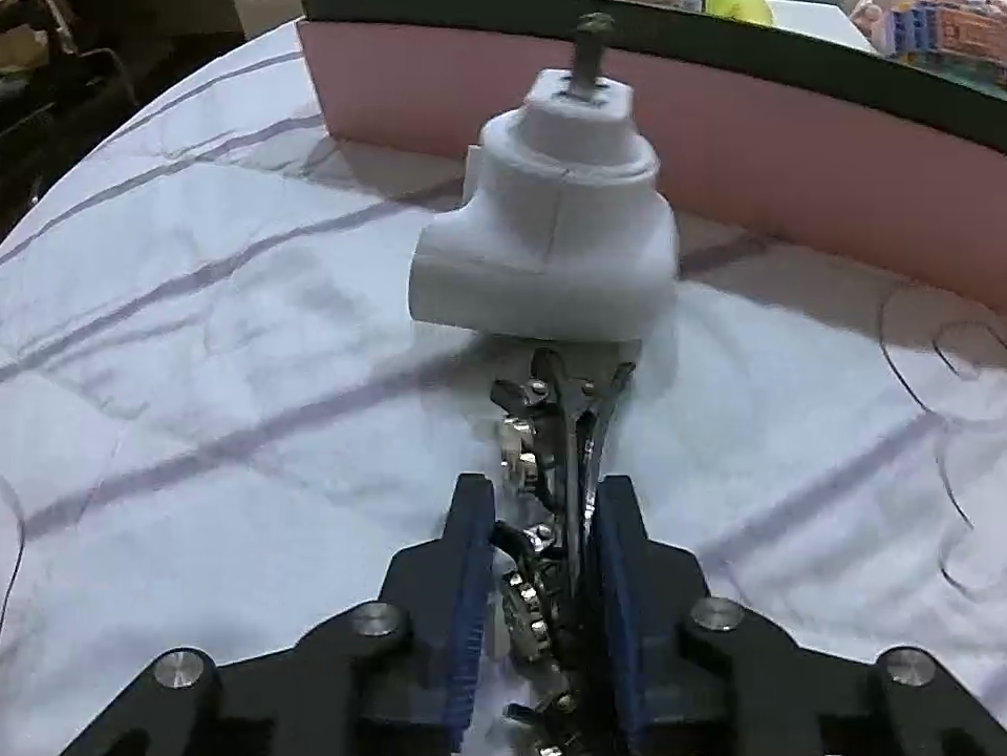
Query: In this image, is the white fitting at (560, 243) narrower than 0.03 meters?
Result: No.
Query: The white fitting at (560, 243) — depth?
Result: 4.9 inches.
